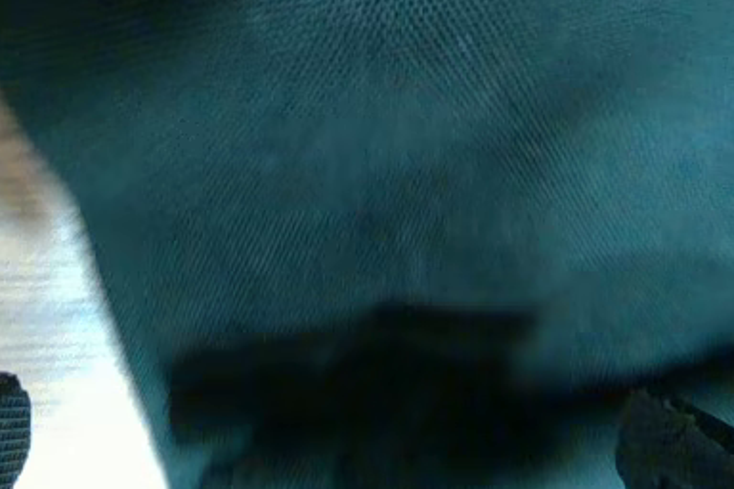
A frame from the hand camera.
- whats the distance gripper tips -> the fabric at [474, 111]
- around 5.5cm
